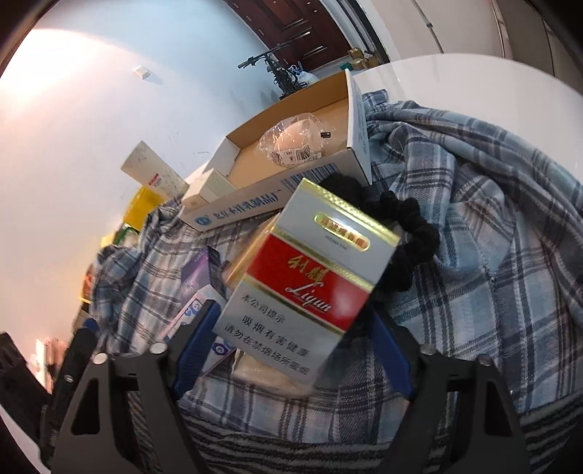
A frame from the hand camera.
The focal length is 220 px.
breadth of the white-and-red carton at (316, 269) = 4.8 cm
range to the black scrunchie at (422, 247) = 9.5 cm
